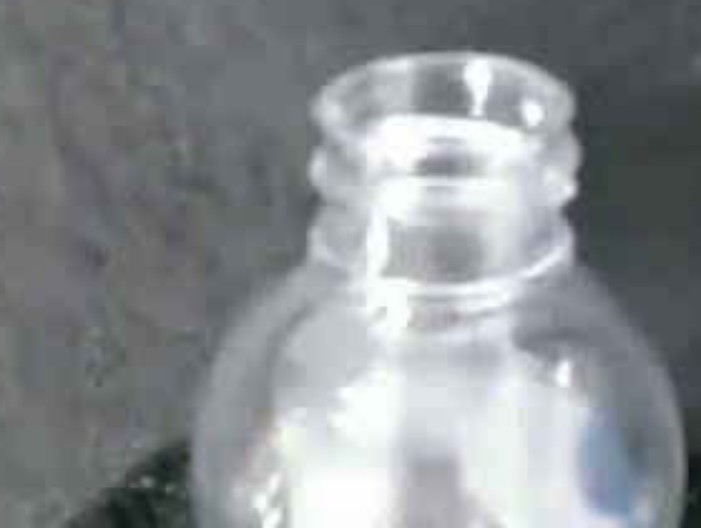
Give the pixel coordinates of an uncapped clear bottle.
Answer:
(443,355)

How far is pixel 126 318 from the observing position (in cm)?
12.7

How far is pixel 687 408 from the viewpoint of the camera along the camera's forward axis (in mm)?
122

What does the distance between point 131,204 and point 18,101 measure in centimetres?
1.5

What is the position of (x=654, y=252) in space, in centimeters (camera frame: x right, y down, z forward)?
(3.1, -0.1, 11.5)

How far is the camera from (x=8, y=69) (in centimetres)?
11.4

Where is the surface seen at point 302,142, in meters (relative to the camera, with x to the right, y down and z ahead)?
(-0.005, -0.012, 0.113)

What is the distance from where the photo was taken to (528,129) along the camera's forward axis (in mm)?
108

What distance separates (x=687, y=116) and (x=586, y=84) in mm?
10

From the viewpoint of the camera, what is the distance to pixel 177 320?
126 millimetres

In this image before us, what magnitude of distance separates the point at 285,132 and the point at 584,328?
0.118ft

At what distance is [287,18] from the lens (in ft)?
0.355

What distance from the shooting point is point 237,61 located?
0.111 m

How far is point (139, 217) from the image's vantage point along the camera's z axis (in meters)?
0.120
